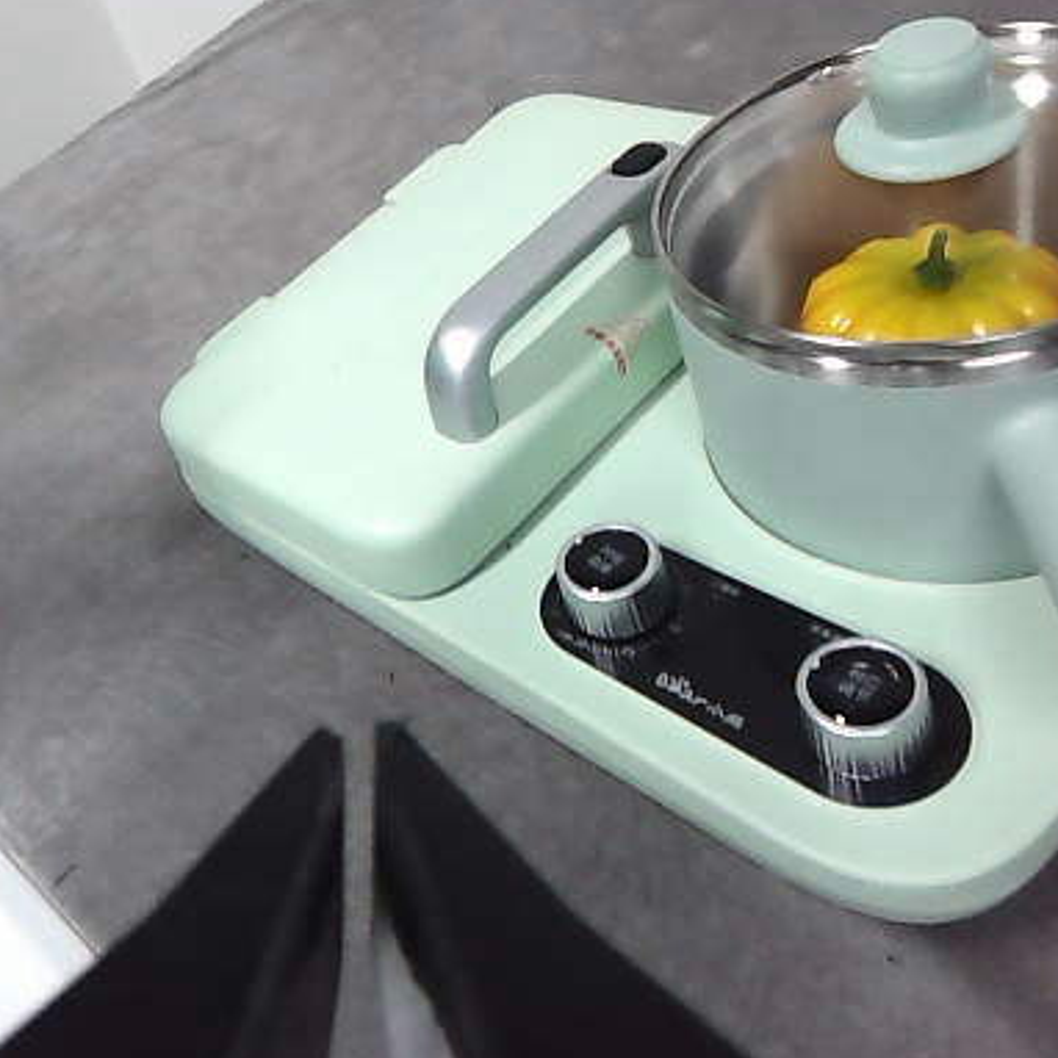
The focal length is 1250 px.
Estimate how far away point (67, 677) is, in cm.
54.4
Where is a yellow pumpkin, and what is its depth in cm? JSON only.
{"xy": [943, 281], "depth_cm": 38.6}
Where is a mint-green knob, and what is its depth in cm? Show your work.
Position in the image: (934, 114)
Endpoints: (884, 39), (952, 175)
Span in the image = √((952 − 884)² + (175 − 39)²) = 152 px
Actual span ≈ 4.2 cm
Depth = focal length × actual span / span in the image = 1250 × 4.2 / 152 = 34.5 cm
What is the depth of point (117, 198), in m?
0.871
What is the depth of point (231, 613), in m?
0.539
